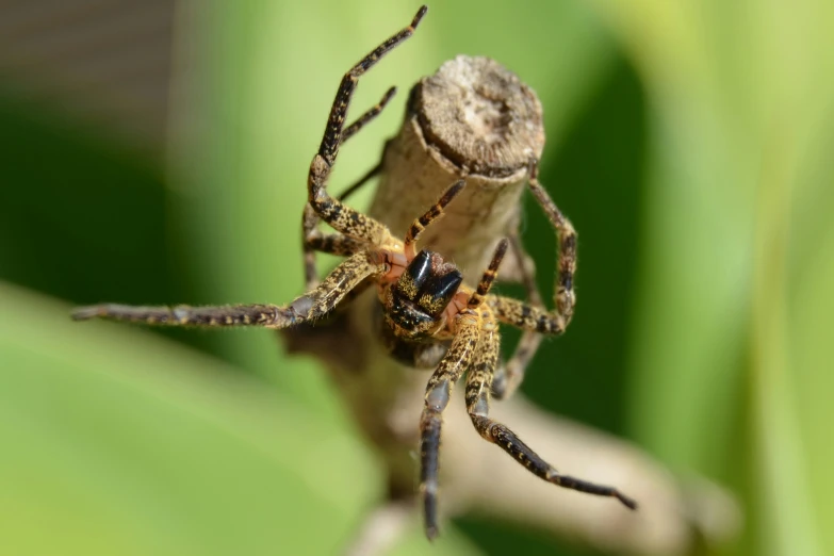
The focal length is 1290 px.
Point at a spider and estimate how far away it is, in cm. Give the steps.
Position in the image: (409, 300)
Edges: (303, 219), (635, 505)
Apparent size = sqrt((635 - 303)^2 + (505 - 219)^2) = 438 px
Real size: about 3.7 cm
Distance = focal length * real size / apparent size = 1290 * 3.7 / 438 = 10.9 cm
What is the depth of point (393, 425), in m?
0.131
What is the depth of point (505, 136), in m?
0.102
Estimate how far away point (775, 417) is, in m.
0.133
